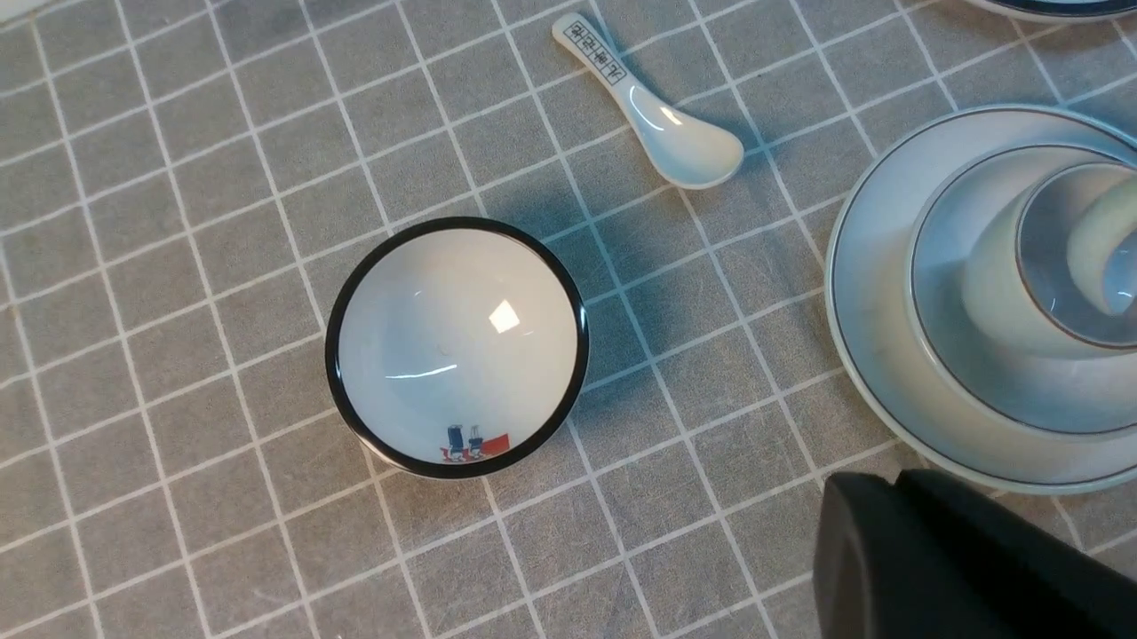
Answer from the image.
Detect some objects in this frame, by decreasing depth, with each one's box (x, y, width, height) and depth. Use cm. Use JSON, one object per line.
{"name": "white ceramic spoon", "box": [552, 12, 191, 178], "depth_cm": 39.5}
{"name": "small white plate", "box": [326, 217, 262, 261], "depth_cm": 37.0}
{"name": "small white plate", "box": [826, 106, 311, 387], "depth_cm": 36.8}
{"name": "small white plate", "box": [906, 146, 231, 289], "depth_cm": 34.0}
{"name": "white ceramic cup", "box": [962, 162, 175, 197], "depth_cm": 31.8}

